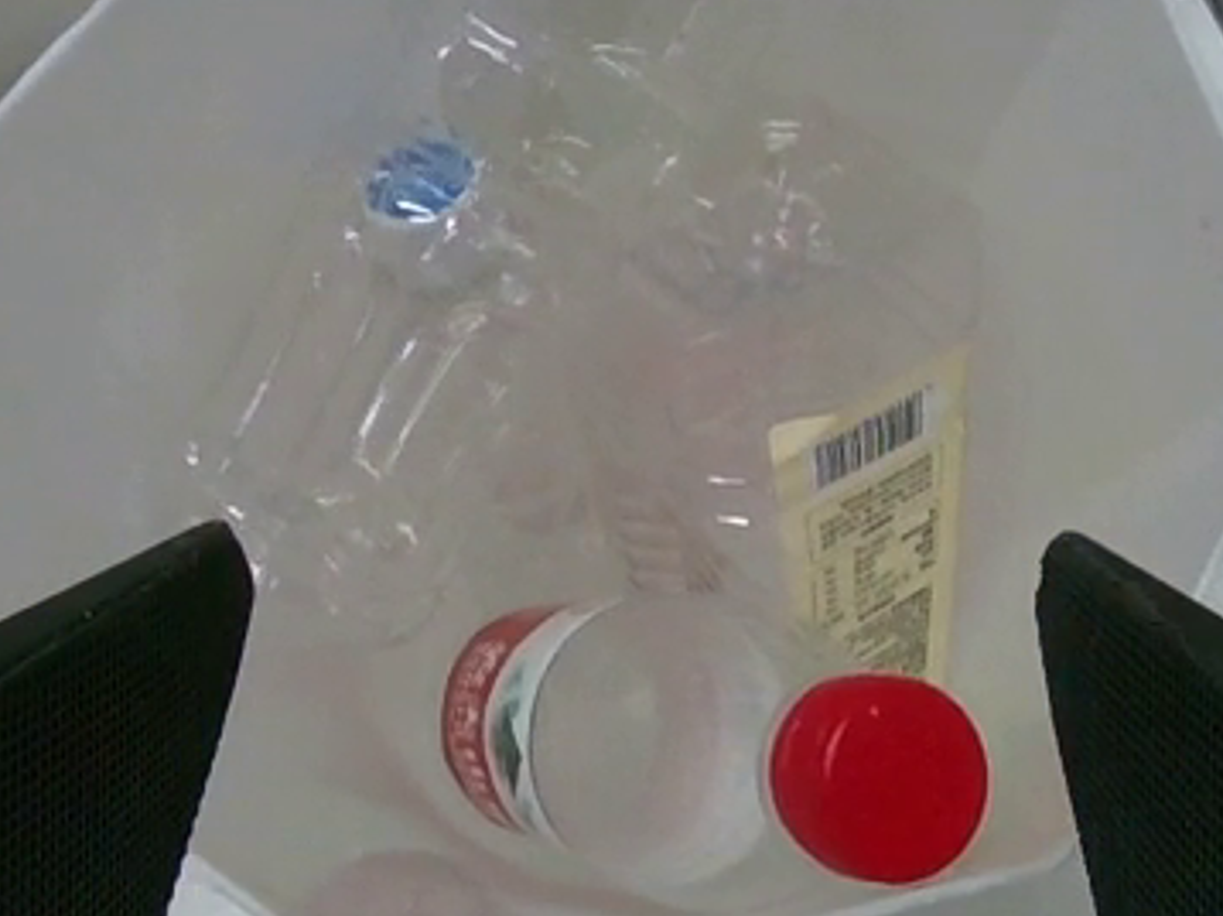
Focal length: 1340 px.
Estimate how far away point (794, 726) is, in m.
0.211
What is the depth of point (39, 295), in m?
0.230
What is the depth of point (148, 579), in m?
0.127
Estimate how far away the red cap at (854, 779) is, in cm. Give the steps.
Physical span: about 3.4 cm
Edge pixels: (770, 779), (988, 779)
Apparent span = 988 - 770 = 218 px
Distance from the camera = focal length * physical span / apparent span = 1340 * 3.4 / 218 = 20.9 cm
